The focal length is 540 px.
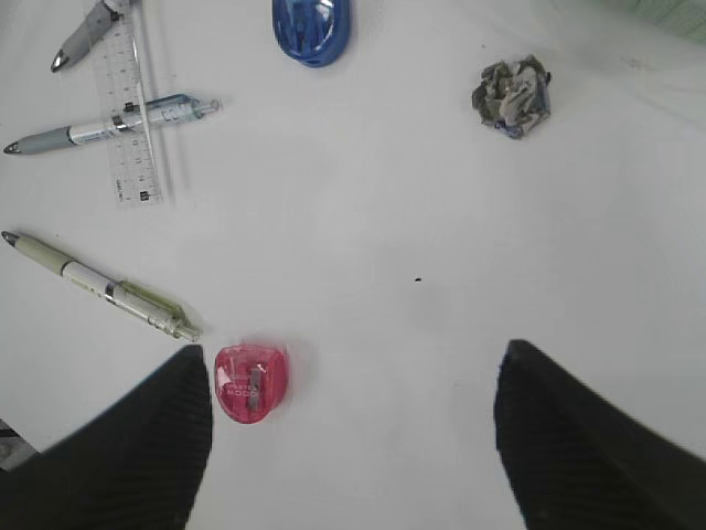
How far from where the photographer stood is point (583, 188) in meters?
0.251

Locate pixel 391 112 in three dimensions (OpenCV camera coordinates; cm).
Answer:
(1.8, -6.7, 27.4)

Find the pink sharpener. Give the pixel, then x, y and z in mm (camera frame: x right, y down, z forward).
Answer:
(250, 382), at (-56, 74, 292)

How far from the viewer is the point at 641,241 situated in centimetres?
24.6

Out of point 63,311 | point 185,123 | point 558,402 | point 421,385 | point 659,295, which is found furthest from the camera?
point 63,311

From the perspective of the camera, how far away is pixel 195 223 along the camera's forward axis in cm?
31.2

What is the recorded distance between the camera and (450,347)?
0.276 m

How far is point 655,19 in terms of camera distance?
0.774 feet

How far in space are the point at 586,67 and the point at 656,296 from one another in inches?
4.25

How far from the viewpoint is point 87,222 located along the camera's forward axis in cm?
33.3

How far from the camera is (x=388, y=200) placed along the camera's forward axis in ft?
0.914

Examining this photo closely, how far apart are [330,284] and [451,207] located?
7.7 cm

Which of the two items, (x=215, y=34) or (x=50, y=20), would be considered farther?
(x=50, y=20)

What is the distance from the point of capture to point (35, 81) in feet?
1.095

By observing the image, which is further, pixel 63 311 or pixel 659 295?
pixel 63 311

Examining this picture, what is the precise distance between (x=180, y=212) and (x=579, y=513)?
27.6cm

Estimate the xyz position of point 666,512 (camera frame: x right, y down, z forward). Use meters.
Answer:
(0.035, 0.030, 0.061)

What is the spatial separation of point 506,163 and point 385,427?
151mm
